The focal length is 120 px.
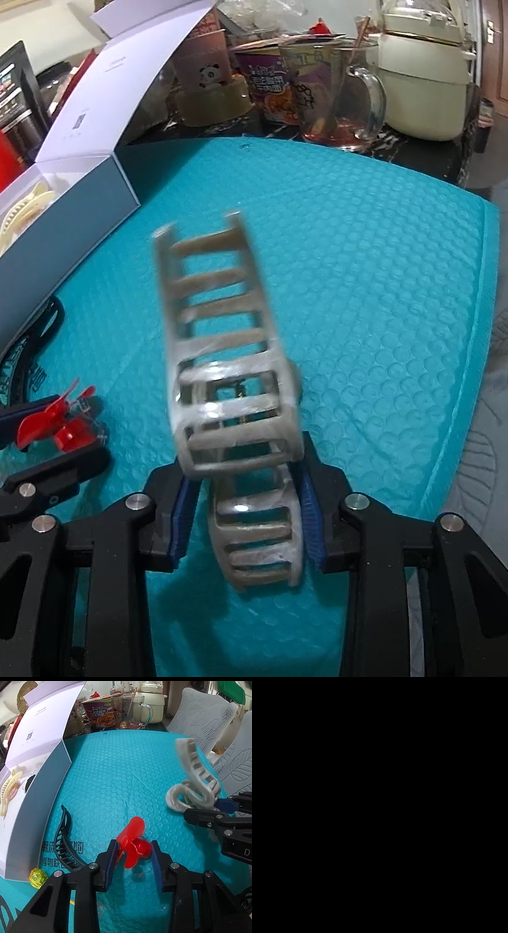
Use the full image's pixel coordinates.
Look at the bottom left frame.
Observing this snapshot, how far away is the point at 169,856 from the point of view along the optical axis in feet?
0.282

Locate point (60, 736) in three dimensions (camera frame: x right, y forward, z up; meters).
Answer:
(-0.117, 0.161, 0.125)

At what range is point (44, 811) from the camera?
139mm

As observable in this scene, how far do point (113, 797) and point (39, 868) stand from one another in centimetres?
14.5

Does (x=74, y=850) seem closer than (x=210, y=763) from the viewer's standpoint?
Yes

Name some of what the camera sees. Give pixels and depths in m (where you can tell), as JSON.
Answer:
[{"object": "black hair clip", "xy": [63, 836], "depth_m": 0.119}, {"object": "glass mug", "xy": [131, 713]}, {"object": "yellow wrapped candy", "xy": [37, 876]}, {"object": "noodle cup", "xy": [100, 714], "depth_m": 0.268}, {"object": "open white box", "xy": [7, 789]}, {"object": "teal bubble mat", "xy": [117, 774], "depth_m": 0.178}]

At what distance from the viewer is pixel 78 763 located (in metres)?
0.203

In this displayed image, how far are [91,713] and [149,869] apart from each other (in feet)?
1.323

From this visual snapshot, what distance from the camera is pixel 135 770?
0.589 feet

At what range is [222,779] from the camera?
0.756ft

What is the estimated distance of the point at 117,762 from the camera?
19.3 cm

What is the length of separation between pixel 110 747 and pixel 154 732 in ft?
0.374

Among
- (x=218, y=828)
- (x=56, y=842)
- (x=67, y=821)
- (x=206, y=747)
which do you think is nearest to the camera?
(x=218, y=828)

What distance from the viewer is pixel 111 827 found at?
138 millimetres

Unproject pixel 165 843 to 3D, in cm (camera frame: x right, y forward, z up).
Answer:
(4.4, 12.4, -4.1)

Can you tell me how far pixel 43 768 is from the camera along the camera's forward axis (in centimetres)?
13.1

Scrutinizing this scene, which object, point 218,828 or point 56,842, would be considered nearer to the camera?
point 218,828

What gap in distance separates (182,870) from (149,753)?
0.191 metres
